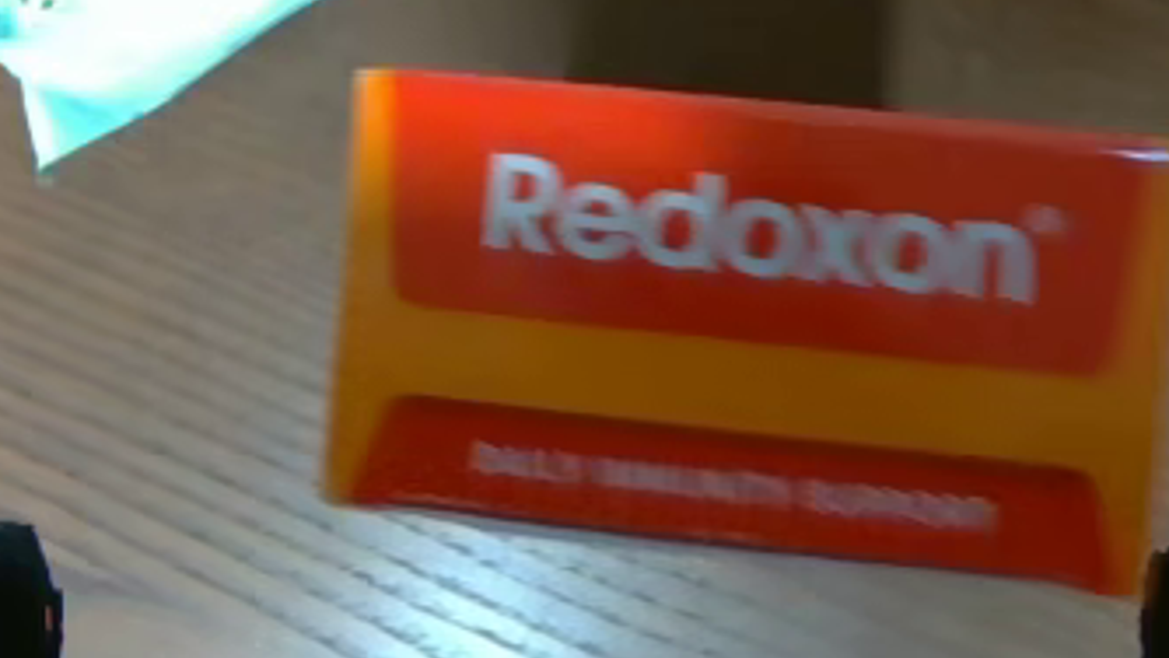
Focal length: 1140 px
Question: Estimate the actual length of the orange box.
Answer: 0.067 m

Question: How wide should I open the fingers to get around the orange box?
Answer: 0.035 m

